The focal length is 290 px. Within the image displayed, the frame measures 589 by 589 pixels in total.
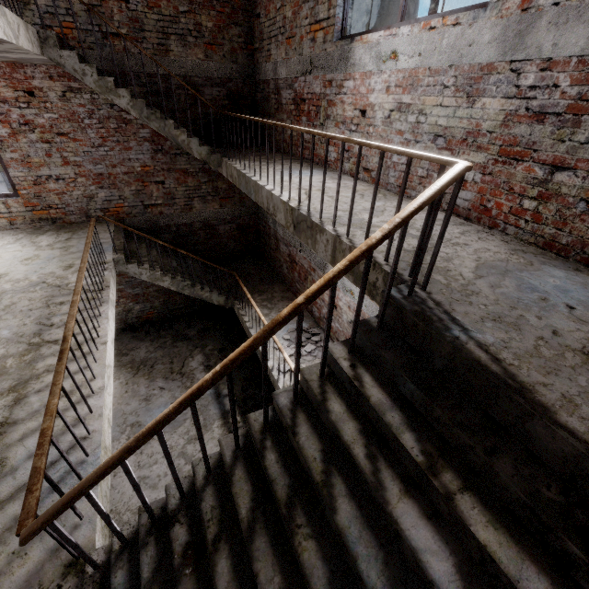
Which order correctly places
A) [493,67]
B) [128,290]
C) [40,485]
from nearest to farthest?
[40,485] → [493,67] → [128,290]

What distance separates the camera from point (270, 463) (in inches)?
70.1

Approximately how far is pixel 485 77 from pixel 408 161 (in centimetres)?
179

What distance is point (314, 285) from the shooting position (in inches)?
60.9

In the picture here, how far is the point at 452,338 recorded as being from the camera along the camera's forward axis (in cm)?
160

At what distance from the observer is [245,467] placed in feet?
6.20

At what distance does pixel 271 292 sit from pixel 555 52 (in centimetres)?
679

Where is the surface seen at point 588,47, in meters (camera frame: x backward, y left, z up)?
(-2.13, -2.13, 1.79)

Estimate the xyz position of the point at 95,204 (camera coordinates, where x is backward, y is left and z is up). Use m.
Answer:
(-7.42, 5.02, 2.26)

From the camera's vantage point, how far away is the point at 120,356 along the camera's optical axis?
844cm

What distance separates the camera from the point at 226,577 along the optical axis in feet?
5.13

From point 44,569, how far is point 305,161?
20.8 feet

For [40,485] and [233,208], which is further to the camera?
[233,208]

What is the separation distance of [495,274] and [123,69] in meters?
8.18

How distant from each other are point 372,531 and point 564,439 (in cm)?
92

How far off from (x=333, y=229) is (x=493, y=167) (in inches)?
66.1

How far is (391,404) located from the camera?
5.42 feet

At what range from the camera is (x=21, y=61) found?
5.20 metres

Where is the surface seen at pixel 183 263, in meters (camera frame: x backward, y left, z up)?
(-7.83, 2.95, 0.82)

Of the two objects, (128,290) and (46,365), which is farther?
(128,290)

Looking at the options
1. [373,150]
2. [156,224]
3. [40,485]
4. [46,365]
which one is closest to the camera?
[40,485]

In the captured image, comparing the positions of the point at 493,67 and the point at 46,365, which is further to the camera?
the point at 46,365

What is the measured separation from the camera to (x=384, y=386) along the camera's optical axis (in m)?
1.75
